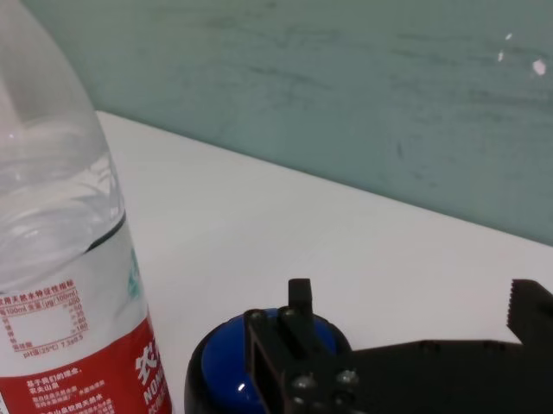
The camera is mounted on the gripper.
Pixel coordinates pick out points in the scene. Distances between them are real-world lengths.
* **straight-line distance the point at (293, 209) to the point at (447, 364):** 0.358 meters
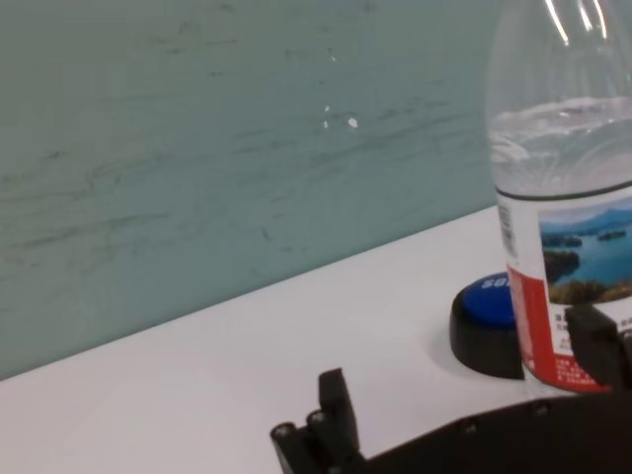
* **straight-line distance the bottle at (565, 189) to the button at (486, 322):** 0.129 meters
